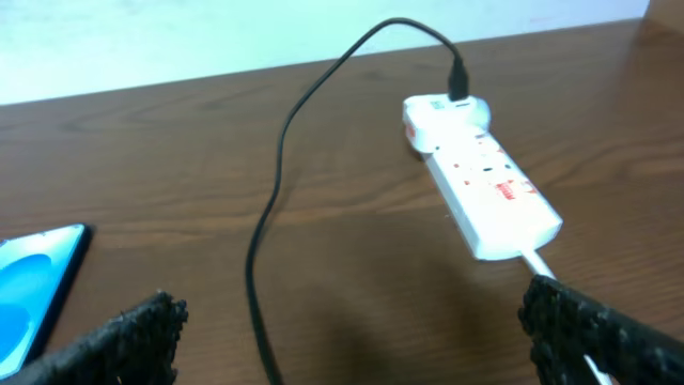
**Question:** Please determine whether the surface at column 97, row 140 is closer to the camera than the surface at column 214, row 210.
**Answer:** no

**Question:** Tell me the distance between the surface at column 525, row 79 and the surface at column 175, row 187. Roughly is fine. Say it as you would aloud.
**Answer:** forty-five centimetres

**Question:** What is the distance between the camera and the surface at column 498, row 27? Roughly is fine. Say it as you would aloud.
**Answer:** fifty-six centimetres

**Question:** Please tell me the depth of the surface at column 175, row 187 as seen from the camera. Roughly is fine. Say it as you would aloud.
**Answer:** thirty-five centimetres

